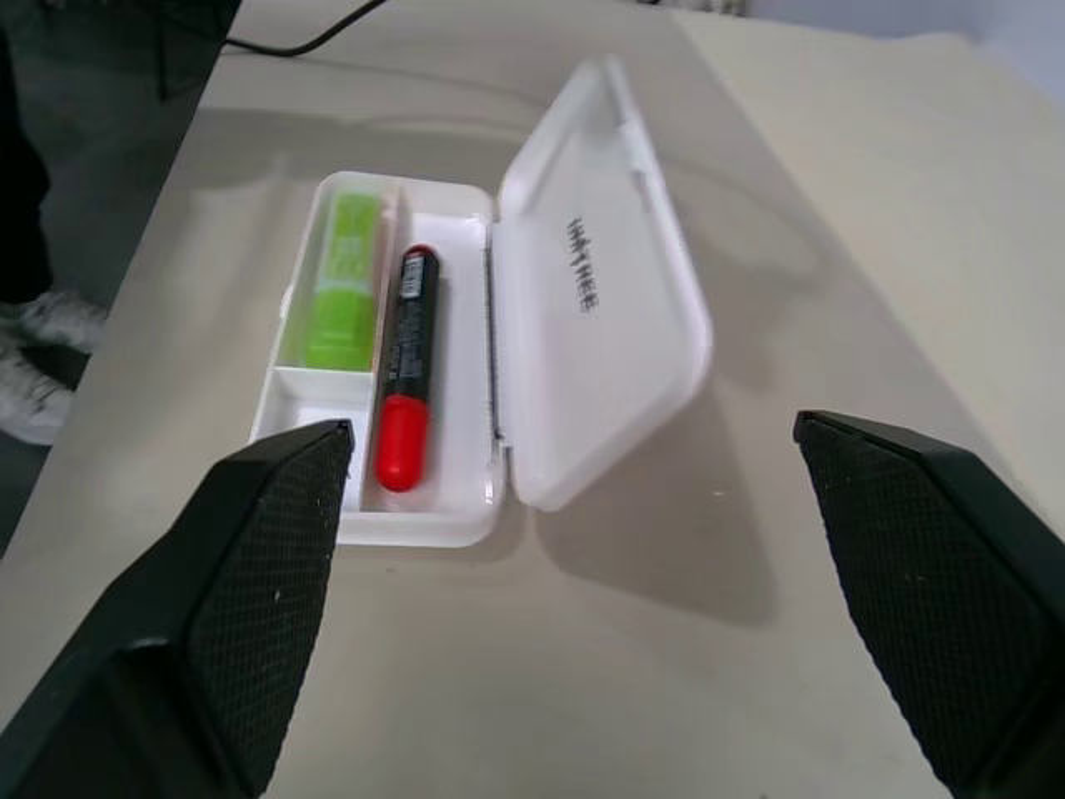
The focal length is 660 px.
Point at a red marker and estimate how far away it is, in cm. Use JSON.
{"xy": [405, 415], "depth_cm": 23.7}
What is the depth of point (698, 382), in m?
0.169
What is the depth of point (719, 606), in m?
0.219
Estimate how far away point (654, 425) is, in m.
0.181
